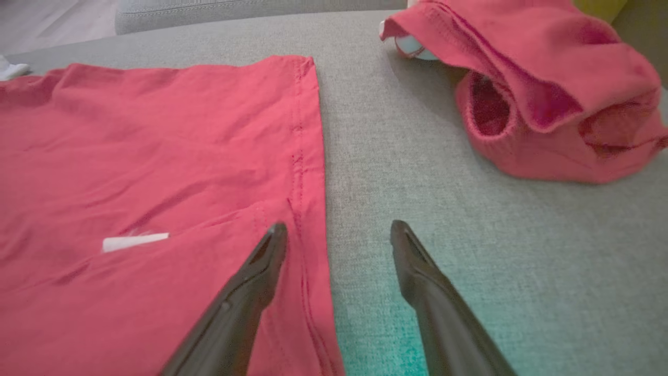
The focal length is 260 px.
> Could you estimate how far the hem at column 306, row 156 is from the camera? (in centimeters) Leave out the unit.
13.9
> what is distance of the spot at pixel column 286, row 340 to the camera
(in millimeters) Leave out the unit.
96
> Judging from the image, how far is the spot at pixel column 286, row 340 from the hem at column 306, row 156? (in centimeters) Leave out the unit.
8.9
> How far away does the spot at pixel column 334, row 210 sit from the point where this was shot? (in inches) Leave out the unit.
5.0
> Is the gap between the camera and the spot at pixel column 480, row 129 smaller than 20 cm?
yes
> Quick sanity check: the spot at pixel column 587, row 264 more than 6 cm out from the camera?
yes
